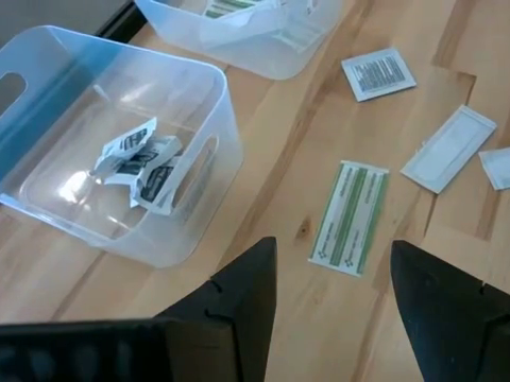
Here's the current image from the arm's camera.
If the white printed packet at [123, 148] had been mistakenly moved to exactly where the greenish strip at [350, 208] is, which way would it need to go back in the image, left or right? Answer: left
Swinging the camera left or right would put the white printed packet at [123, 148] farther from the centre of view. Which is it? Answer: right
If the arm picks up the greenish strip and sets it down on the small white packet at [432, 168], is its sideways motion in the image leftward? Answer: no
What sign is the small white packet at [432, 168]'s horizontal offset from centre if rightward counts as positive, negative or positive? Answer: positive
